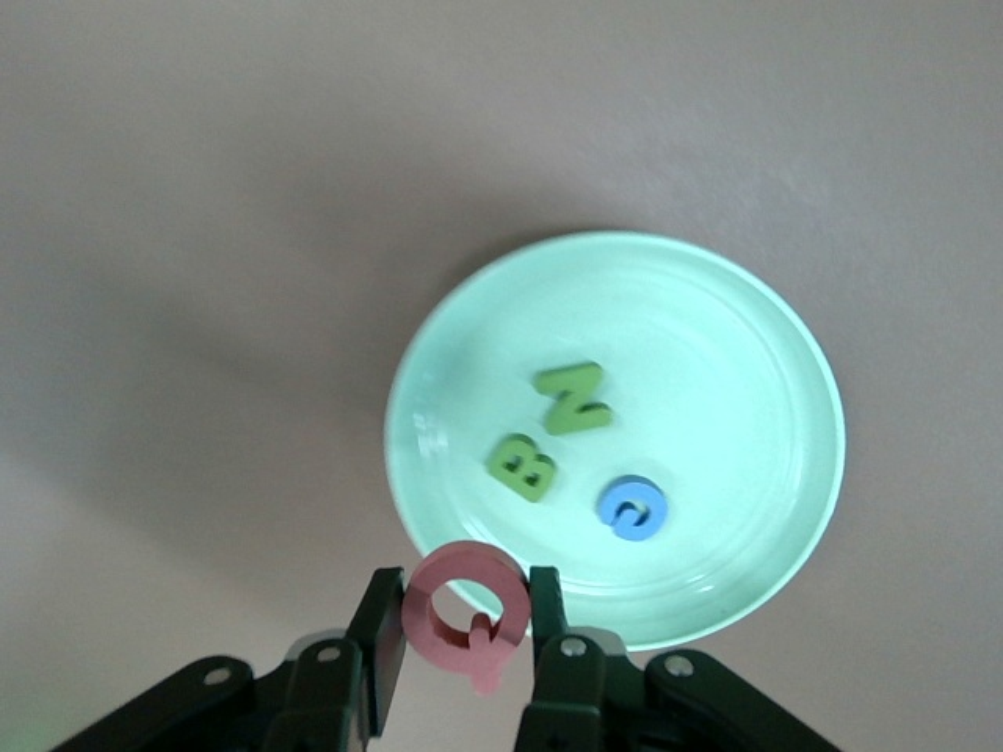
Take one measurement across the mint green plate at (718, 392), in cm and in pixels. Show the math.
True size ≈ 19.3 cm
Opposite edges: (418, 334), (824, 524)
Size in the image = sqrt((824 - 418)^2 + (524 - 334)^2) = 448 px
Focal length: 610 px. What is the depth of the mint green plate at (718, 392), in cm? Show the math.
Depth = focal length * true size / size in the image = 610 * 19.3 / 448 = 26.3 cm
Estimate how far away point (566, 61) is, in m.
0.247
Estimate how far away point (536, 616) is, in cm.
13.1
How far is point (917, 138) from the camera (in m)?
0.238
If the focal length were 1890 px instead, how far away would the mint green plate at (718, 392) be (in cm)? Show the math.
Depth = focal length * true size / size in the image = 1890 * 19.3 / 448 = 81.4 cm
